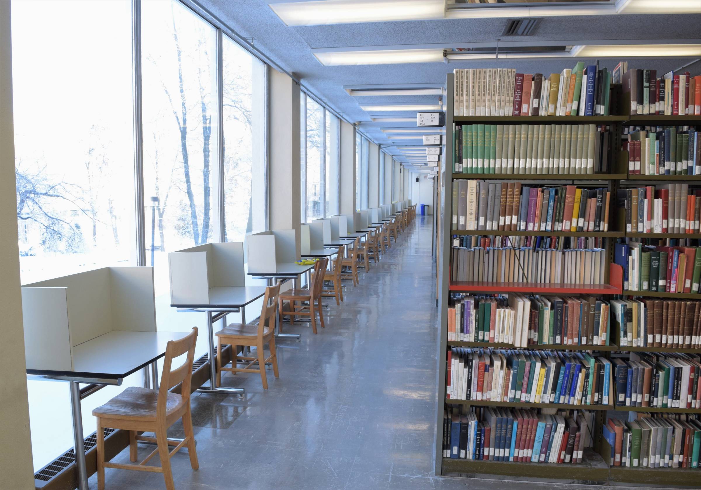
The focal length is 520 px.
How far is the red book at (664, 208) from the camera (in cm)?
271.5
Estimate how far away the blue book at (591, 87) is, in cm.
270.9
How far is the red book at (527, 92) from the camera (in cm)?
275.6
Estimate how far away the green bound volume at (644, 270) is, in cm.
275.4
